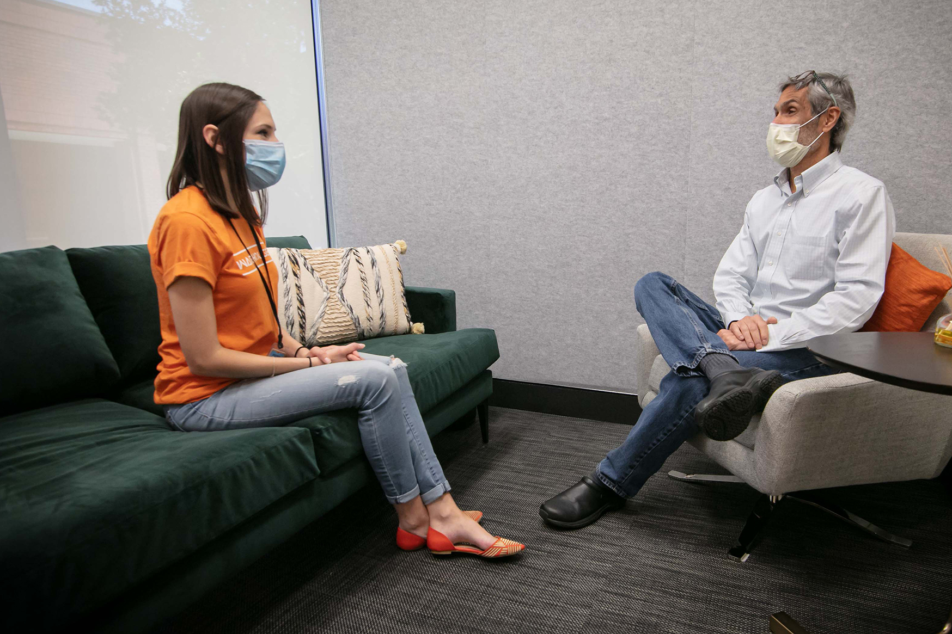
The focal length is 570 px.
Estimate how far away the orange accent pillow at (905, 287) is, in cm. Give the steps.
Edge pixels: (896, 243), (862, 331)
Physical span: about 25.3 cm
Span in the image = sqrt((896 - 862)^2 + (331 - 243)^2) = 94 px
Distance from the camera = focal length * physical span / span in the image = 570 * 25.3 / 94 = 153.4 cm
